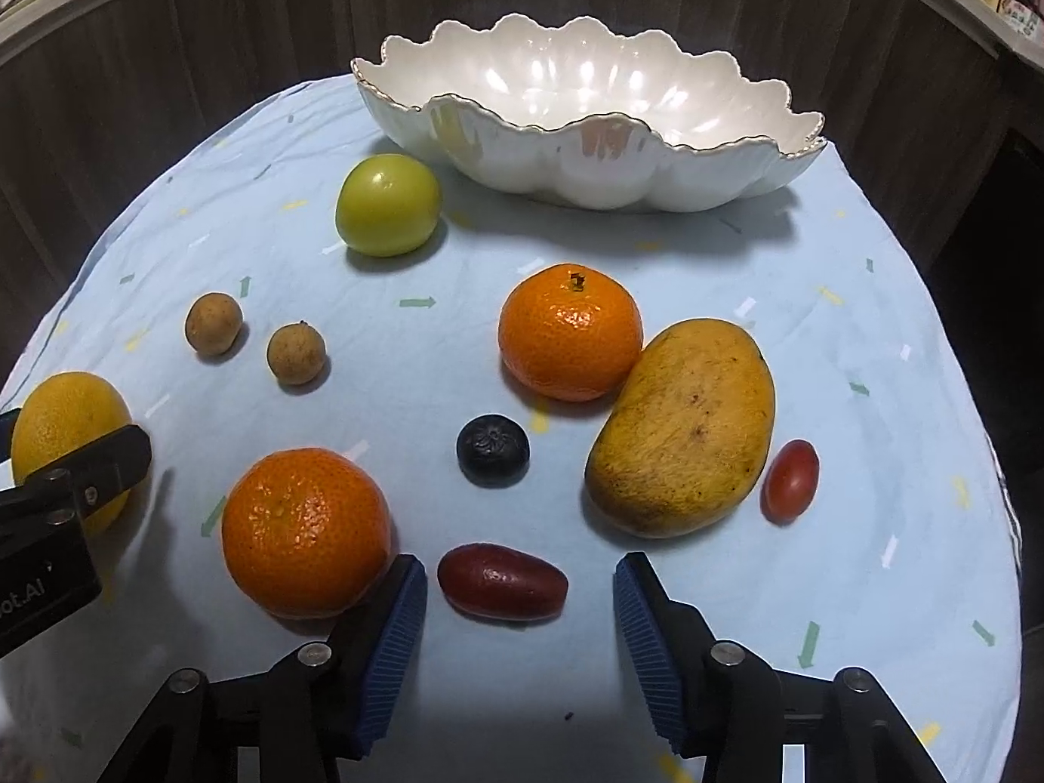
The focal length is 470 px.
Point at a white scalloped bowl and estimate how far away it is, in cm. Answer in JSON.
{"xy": [548, 90], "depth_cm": 29.0}
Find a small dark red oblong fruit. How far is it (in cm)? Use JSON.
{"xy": [485, 578], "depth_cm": 11.2}
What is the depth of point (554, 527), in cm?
13.3
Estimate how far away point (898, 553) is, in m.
0.13
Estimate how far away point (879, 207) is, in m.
0.51
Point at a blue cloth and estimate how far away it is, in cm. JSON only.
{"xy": [522, 775], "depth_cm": 9.7}
